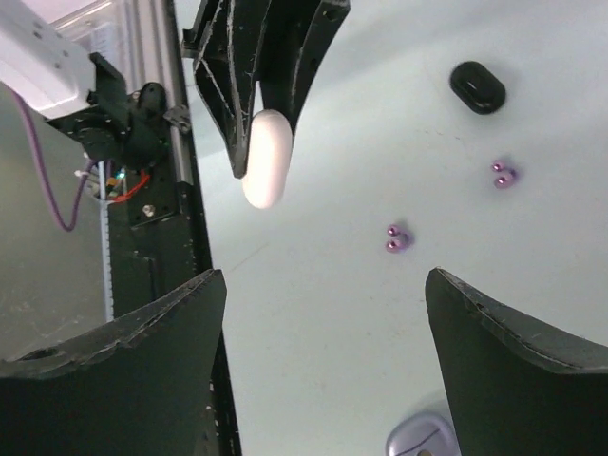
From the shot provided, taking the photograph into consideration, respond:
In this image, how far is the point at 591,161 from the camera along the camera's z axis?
1.240 feet

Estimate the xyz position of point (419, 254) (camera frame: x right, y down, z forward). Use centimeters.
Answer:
(11.8, 2.7, 41.1)

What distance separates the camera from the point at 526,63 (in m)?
0.423

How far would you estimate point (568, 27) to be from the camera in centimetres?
41.8

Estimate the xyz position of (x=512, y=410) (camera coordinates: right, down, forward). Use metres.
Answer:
(0.041, 0.036, 0.078)

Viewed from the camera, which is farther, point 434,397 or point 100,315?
point 100,315

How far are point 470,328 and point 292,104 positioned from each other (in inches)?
7.87

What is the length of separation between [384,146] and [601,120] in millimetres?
216

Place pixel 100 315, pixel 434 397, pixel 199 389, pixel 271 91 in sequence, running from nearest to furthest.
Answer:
pixel 199 389 < pixel 271 91 < pixel 434 397 < pixel 100 315

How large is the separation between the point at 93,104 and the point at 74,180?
22.0 centimetres

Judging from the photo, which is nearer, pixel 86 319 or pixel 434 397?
pixel 434 397

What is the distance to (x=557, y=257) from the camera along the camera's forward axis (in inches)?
14.47

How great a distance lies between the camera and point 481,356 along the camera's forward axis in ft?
0.308

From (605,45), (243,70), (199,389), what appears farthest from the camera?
(605,45)

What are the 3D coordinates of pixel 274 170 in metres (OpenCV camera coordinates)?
(-0.018, -0.036, 0.261)

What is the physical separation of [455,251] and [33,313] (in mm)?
539

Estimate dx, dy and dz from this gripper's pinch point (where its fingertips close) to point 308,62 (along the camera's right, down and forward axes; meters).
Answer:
(-0.005, -0.121, 0.105)

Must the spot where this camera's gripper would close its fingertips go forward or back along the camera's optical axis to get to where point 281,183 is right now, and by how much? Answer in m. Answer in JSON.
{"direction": "forward", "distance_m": 0.120}

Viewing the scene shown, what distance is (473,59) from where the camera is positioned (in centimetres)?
44.4

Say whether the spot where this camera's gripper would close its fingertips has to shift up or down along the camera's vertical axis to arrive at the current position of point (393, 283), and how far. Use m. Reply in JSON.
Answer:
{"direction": "down", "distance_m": 0.039}

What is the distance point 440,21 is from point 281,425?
0.482 m

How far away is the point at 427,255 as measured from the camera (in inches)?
16.06

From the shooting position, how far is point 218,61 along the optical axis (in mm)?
264

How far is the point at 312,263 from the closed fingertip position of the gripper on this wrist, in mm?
298

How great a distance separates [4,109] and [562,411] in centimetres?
84.8

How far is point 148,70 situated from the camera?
600 millimetres

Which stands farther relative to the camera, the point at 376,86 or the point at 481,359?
the point at 376,86
